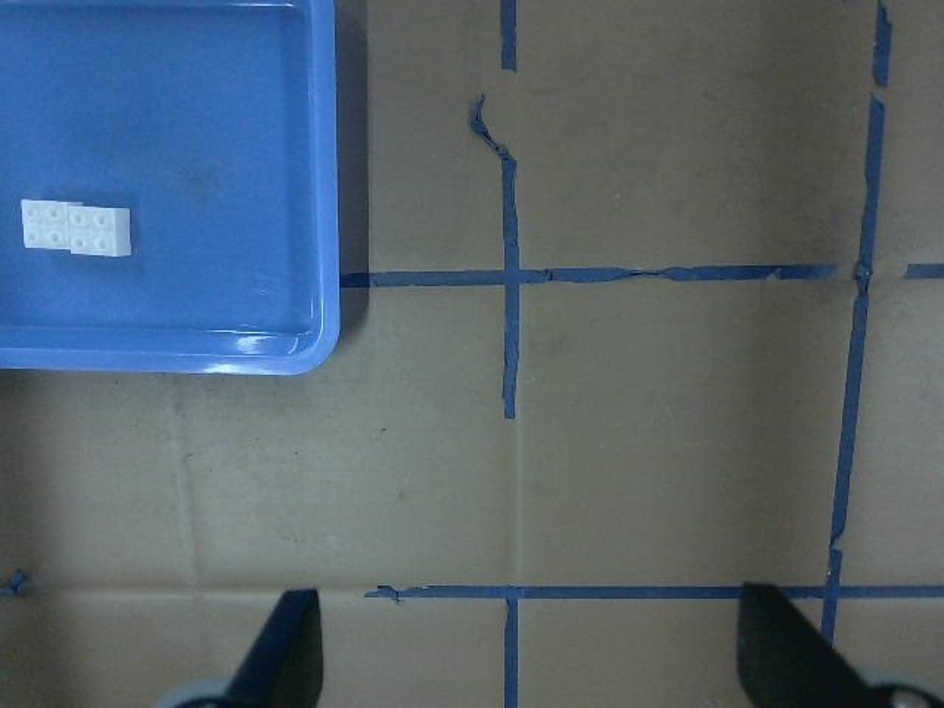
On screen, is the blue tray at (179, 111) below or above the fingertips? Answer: Above.
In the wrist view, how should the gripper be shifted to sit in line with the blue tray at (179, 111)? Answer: 21.1 cm to the left and 18.6 cm up.
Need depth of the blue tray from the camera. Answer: ~45.9 cm.
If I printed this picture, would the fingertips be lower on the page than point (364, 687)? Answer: No.
